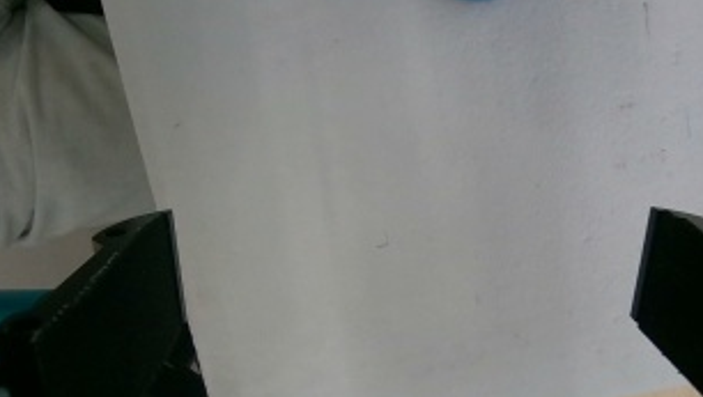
1. Depth estimate for the spot at pixel 465,317, please. Write numbers in words.
Twenty-four centimetres
2. Depth estimate for the spot at pixel 419,320, please. Write numbers in words.
Twenty-four centimetres
3. Depth estimate for the spot at pixel 538,276, please. Write numbers in words.
Twenty-four centimetres
4. Depth estimate for the spot at pixel 138,170, please. Write numbers in words.
Thirty-five centimetres
5. Depth estimate for the spot at pixel 242,106, please. Write numbers in words.
Twenty-three centimetres
6. Depth estimate for the spot at pixel 371,379, please. Write numbers in words.
Twenty-five centimetres
7. Can you measure the spot at pixel 371,379 to the spot at pixel 419,320? Write numbers in words.
Four centimetres
